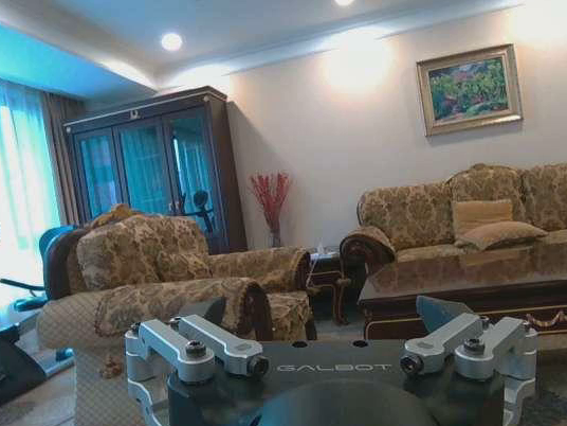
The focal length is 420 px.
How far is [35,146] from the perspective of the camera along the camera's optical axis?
4.041 meters

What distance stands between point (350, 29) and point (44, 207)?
3319 millimetres

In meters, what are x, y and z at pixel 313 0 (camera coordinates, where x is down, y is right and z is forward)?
(-1.726, 0.248, 3.370)

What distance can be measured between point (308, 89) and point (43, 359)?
3166 millimetres

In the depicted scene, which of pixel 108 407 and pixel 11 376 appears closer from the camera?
pixel 108 407

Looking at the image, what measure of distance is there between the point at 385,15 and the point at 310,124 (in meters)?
1.174

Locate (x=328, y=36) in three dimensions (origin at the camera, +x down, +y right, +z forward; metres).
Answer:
(-1.636, 0.421, 3.853)

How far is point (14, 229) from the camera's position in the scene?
3717 millimetres

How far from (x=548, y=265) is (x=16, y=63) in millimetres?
3860

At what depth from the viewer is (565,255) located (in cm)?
185.4

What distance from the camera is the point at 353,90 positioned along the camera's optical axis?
12.516 feet

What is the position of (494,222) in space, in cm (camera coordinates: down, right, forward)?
(6.9, 160.7, 311.5)

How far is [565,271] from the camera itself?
5.124 feet

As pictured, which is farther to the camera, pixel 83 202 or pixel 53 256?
pixel 83 202

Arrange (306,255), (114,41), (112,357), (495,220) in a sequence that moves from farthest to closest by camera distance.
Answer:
(114,41), (495,220), (306,255), (112,357)

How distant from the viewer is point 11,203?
3729 mm

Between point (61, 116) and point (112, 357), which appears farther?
point (61, 116)

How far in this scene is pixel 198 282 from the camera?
1668 millimetres

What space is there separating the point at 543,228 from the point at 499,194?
1.305 ft

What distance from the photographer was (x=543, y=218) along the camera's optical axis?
10.167ft

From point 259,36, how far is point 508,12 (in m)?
2.181

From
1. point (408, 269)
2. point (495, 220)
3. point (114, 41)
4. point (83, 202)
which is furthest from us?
point (83, 202)

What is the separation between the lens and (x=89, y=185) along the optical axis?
165.28 inches
